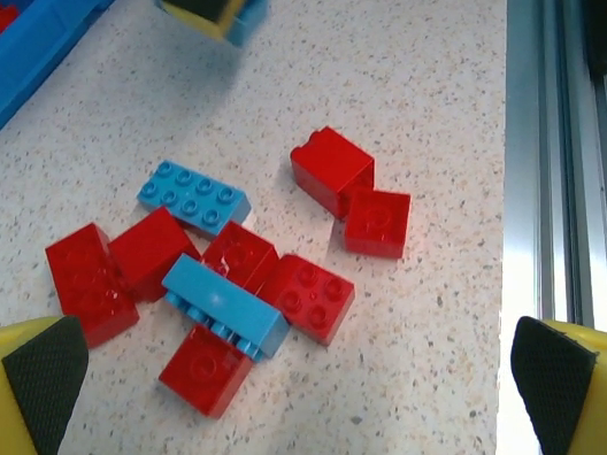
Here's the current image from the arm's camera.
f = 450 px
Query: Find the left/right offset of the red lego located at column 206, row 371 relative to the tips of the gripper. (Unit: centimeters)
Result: 4.4 to the left
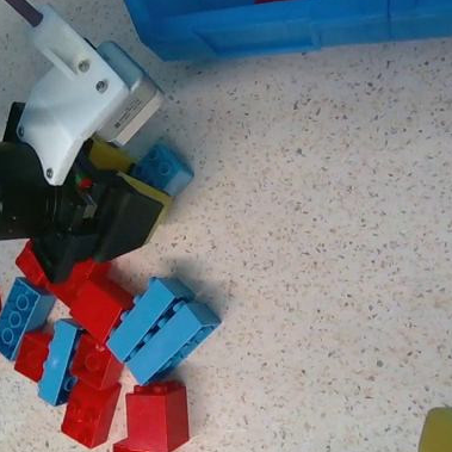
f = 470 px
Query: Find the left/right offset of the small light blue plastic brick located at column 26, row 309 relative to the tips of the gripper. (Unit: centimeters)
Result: 13.5 to the left
